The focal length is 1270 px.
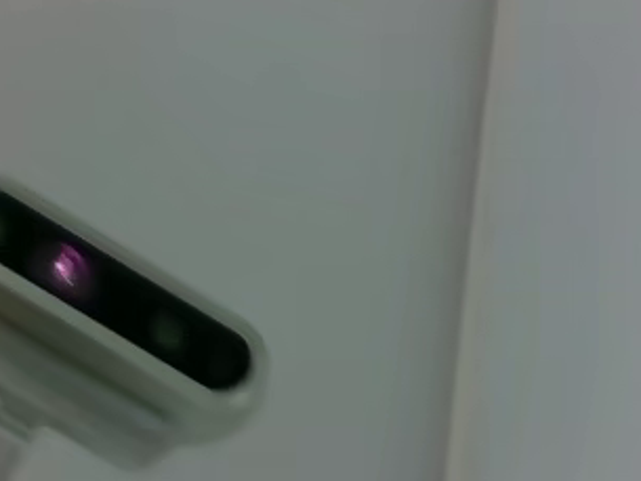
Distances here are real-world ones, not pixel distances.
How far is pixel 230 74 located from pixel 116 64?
7.1 cm

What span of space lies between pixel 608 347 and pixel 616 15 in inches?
7.51

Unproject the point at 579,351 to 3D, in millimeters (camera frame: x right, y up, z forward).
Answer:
(146, -63, 728)

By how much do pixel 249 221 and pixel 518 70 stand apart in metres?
0.199

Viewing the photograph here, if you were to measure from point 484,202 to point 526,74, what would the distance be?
0.083 metres

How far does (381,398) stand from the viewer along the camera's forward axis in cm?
80.8

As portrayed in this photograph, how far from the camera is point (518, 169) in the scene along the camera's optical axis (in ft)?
2.645

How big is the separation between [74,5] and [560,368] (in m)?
0.348

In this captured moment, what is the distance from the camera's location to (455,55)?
842 mm

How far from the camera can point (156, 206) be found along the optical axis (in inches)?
29.56

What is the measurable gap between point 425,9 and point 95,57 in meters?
0.222

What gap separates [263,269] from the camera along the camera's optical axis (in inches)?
30.62

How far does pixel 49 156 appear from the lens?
725mm

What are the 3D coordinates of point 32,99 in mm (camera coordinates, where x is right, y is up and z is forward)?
(-163, 80, 722)

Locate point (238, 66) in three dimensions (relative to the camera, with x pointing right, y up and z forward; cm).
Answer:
(-5.0, 10.5, 77.6)

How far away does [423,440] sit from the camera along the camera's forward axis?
0.819 metres

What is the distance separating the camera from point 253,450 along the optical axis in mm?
770

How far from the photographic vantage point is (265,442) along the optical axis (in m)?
0.773
